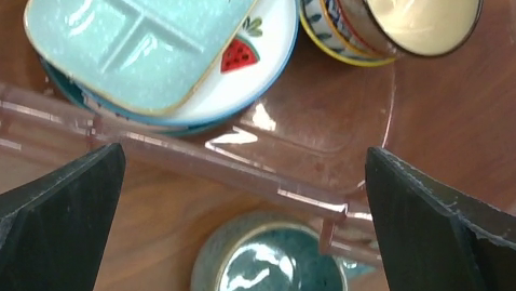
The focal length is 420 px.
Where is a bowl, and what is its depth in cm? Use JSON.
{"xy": [265, 285], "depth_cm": 33.8}
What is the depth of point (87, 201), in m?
0.12
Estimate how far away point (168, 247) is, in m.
0.34
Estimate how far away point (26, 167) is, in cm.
32.8
